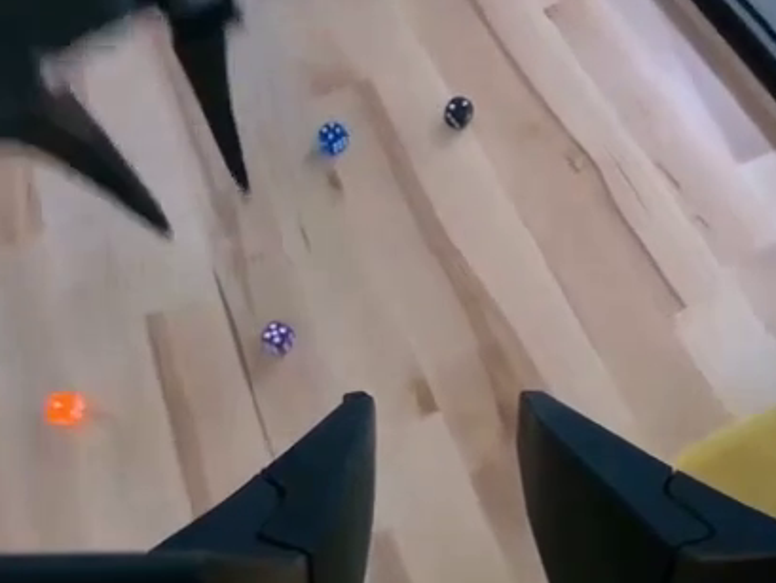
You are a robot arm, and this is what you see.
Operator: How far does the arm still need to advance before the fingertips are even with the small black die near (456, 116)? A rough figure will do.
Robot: About 300 millimeters.
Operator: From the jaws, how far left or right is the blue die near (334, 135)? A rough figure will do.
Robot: Left 51 millimeters.
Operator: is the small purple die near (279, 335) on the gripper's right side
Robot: No.
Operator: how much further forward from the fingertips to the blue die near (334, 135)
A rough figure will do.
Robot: About 292 millimeters.
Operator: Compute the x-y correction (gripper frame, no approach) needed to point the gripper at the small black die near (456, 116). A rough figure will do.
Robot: Right 22 millimeters, then up 41 millimeters.
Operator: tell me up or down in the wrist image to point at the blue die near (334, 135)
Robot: Up.
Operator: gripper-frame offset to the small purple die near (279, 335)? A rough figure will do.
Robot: Left 75 millimeters, then down 66 millimeters, then forward 210 millimeters.
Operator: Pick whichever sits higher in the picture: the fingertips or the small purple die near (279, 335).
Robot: The small purple die near (279, 335).
